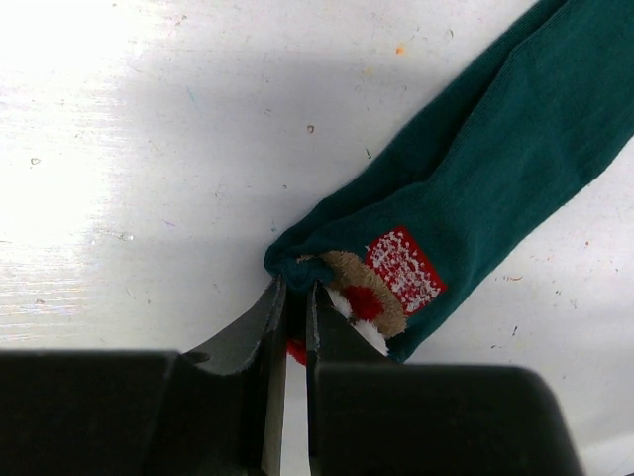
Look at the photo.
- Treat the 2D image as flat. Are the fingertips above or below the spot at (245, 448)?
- The fingertips appear above the spot at (245, 448) in the 2D image.
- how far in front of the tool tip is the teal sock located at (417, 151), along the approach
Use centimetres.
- Something like 4.4 centimetres.
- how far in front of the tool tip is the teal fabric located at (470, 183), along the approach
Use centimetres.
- Something like 4.0 centimetres.
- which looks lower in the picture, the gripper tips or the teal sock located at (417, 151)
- In the picture, the gripper tips appear lower than the teal sock located at (417, 151).
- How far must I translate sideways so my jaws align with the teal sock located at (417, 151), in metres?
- Something like 0.046 metres right.
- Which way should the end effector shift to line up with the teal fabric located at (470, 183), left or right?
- Right!
